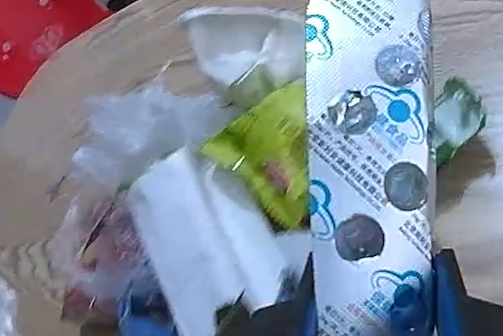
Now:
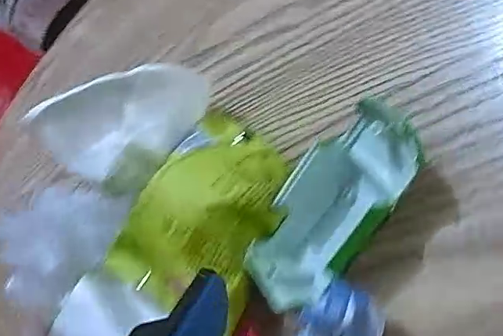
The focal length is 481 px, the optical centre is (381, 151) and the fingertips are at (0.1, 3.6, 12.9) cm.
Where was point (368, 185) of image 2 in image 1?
[438, 137]
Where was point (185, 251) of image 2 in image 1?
[291, 144]
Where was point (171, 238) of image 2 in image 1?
[285, 131]
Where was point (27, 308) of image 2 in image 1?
[92, 177]
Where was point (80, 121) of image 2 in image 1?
[224, 34]
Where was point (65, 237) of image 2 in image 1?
[159, 128]
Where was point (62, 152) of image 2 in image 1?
[199, 53]
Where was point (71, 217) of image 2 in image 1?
[175, 112]
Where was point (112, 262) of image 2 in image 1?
[207, 149]
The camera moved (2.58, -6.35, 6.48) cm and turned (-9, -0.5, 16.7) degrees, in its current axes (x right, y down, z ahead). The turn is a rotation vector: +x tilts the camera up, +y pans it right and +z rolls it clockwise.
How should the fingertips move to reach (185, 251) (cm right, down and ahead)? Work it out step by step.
Same point in image 1: (291, 144)
Lens distortion: significant, but it mostly cancels in the depth
Corrected for the turn = (291, 144) rotated by (9, 0.5, -16.7) degrees = (285, 95)
Disparity in y = 95 - 251 = -156 px
Pixels from centre = 95 - 151 = -56 px
Depth = (focal length * move down - pixels from centre * move ahead) / disparity = (481 * (-6.35) - (-56) * 6.48) / (-156) = (-3054.35 - (-362.88)) / (-156) = -2691.47 / (-156) = 17.3 cm
Right of the camera: about -7.6 cm
Down from the camera: about 3.9 cm
Offset = (right, down, depth) - fingertips = (-7.6, 3.9, 17.3) - (0.1, 3.6, 12.9) = (-7.7, 0.3, 4.4) cm
If I closed now, would that point be between the fingertips? no
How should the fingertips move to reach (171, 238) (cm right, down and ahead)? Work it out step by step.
Same point in image 1: (285, 131)
Lens distortion: significant, but it mostly cancels in the depth
Corrected for the turn = (285, 131) rotated by (9, 0.5, -16.7) degrees = (275, 84)
Disparity in y = 84 - 238 = -154 px
Pixels from centre = 84 - 151 = -67 px
Depth = (focal length * move down - pixels from centre * move ahead) / disparity = (481 * (-6.35) - (-67) * 6.48) / (-154) = (-3054.35 - (-434.16)) / (-154) = -2620.19 / (-154) = 17.0 cm
Right of the camera: about -8.1 cm
Down from the camera: about 3.4 cm
Offset = (right, down, depth) - fingertips = (-8.1, 3.4, 17.0) - (0.1, 3.6, 12.9) = (-8.2, -0.2, 4.1) cm
If I closed now, would that point be between the fingertips? no
